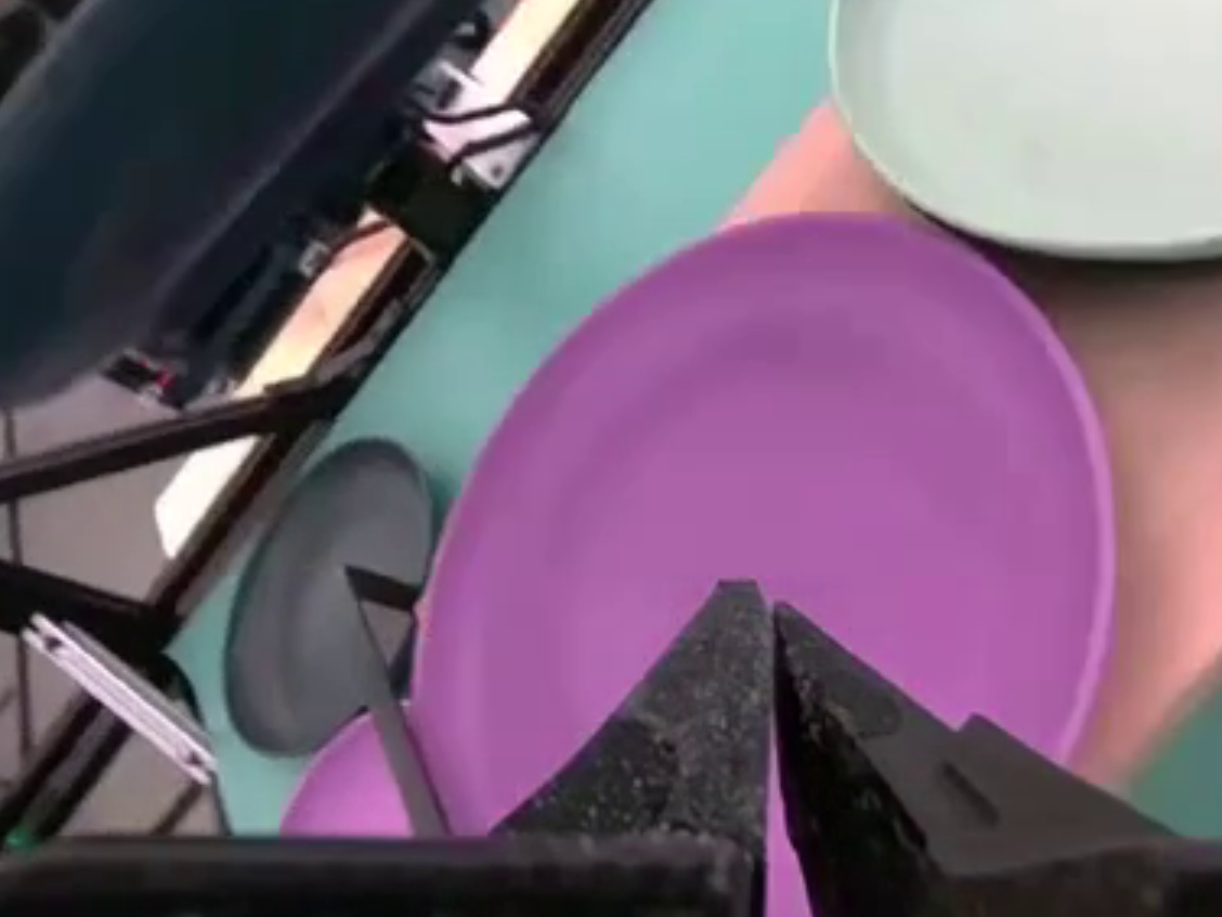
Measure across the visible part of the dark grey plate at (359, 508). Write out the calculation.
Physical size ≈ 18.5 cm
Opposite edges: (291, 754), (367, 441)
Size in pixels = √((367 - 291)² + (754 - 441)²) = 322 px
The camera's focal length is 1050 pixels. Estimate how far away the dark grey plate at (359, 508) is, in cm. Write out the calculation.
Distance = focal length × physical size / size in pixels = 1050 × 18.5 / 322 = 60.3 cm
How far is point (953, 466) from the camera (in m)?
0.22
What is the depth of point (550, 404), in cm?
30.2
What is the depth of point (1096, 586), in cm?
17.9
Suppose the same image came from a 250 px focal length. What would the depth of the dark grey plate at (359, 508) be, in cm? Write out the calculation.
Distance = focal length × physical size / size in pixels = 250 × 18.5 / 322 = 14.4 cm
